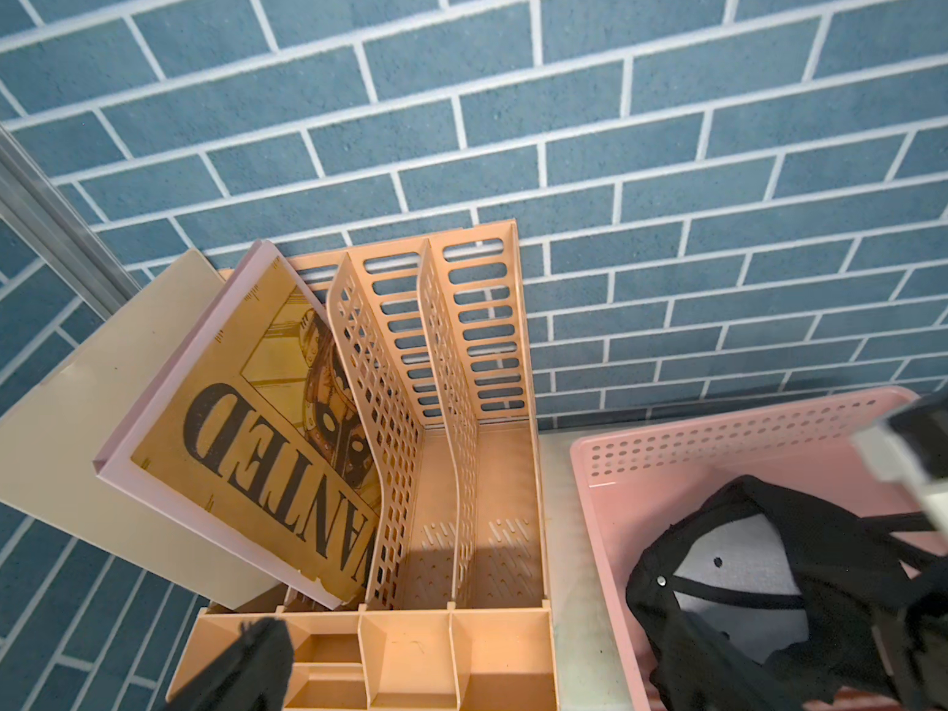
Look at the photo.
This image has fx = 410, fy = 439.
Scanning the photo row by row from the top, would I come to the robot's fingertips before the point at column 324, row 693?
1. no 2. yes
2

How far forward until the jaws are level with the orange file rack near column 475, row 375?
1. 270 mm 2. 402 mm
2

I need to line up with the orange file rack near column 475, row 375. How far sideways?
Left: 2 mm

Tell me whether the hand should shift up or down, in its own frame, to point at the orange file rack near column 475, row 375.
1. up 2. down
2

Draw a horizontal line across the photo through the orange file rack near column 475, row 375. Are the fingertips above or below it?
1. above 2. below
2

